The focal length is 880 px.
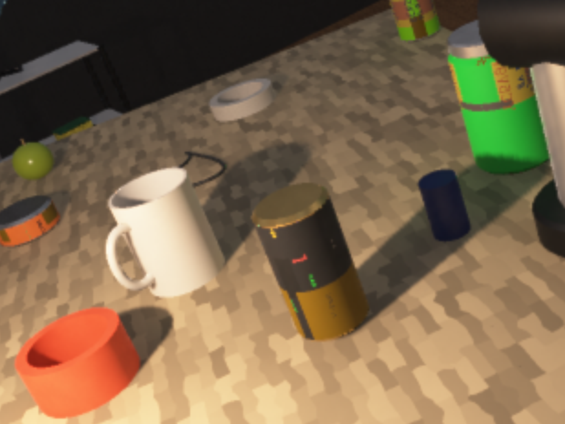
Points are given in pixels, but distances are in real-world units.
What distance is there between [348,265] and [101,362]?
0.754ft

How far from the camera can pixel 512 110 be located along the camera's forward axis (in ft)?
2.787

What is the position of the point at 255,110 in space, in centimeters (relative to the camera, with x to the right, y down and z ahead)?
(-4.1, -15.4, 134.4)

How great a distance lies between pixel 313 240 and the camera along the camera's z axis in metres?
0.696

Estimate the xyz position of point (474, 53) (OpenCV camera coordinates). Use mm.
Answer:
(184, -152, 835)

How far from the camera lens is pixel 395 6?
1.374 metres

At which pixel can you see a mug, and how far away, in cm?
[163, 234], 87.7 cm

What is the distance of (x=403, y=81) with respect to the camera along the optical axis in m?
1.248

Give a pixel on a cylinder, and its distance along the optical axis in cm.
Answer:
(445,205), 79.7 cm

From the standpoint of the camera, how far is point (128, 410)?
29.67 inches

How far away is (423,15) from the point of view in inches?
53.82

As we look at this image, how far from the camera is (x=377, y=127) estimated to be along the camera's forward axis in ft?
3.699

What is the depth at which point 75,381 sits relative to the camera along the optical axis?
760 millimetres
